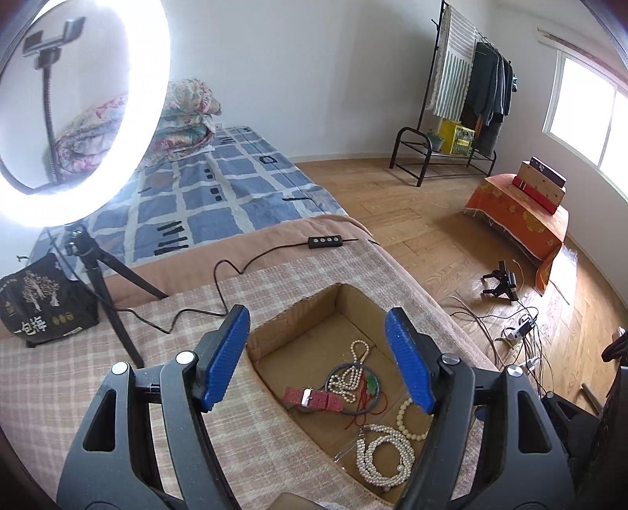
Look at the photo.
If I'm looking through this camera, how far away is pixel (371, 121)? 66.4 in
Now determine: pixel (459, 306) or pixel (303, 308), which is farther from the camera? pixel (459, 306)
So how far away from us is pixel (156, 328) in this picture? 11.4 in
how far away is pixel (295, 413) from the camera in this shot 9.3 in
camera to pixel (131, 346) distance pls 9.3 in
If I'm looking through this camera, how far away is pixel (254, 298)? 14.3 in
